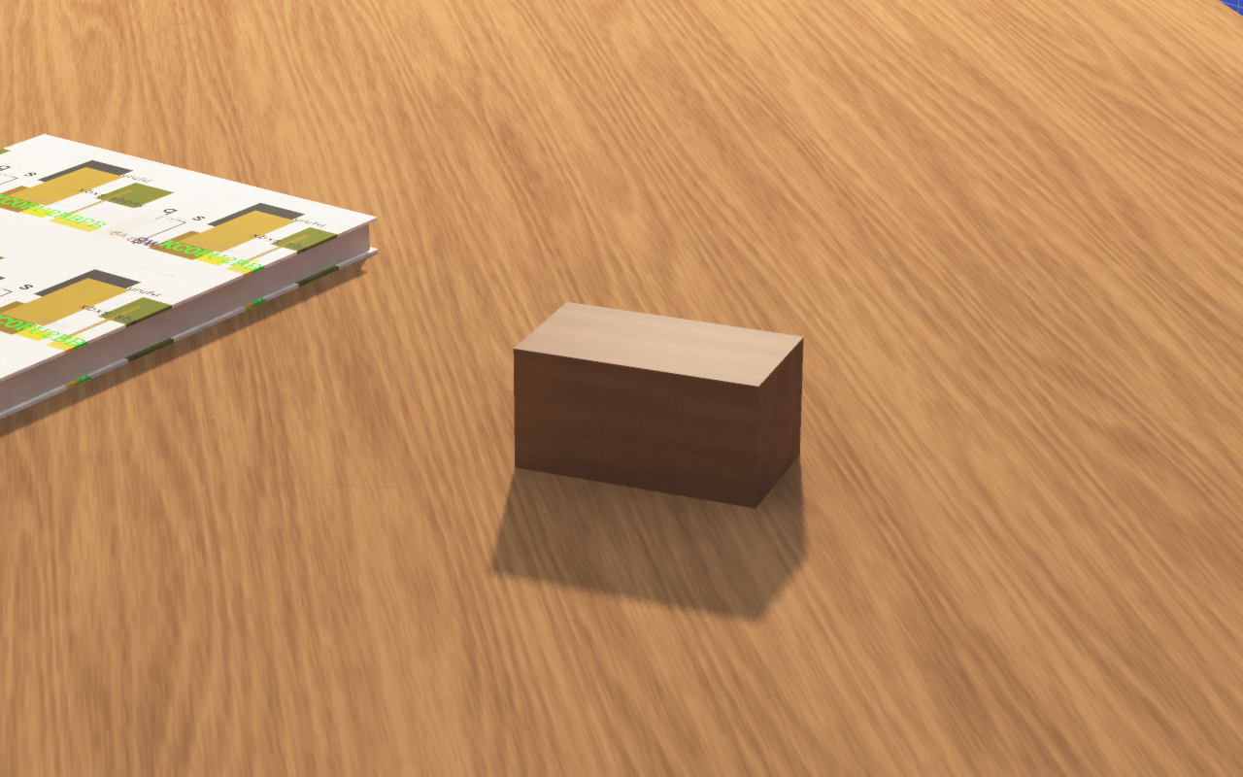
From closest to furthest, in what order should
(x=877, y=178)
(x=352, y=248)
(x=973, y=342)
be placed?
1. (x=973, y=342)
2. (x=352, y=248)
3. (x=877, y=178)

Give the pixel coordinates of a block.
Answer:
(658, 403)

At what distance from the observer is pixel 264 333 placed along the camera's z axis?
2.648 ft

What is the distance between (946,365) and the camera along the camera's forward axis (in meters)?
0.787

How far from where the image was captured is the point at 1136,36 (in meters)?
1.093

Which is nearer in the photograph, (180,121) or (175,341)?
(175,341)

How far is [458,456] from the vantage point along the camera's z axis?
72.9 centimetres

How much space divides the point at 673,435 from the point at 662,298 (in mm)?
136

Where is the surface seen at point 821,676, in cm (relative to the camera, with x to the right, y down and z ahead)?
(4.4, 6.3, 62.3)

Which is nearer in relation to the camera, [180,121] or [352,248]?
[352,248]

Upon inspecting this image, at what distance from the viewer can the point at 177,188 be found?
0.888 metres

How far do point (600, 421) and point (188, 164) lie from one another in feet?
0.940

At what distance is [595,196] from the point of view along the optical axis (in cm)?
91.8

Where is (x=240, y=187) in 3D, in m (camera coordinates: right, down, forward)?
(-0.119, -0.063, 0.889)

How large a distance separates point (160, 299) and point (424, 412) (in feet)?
0.310

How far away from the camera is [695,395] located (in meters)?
0.696

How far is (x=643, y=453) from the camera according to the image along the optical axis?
70.8 centimetres

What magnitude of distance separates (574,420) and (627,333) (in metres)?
0.027
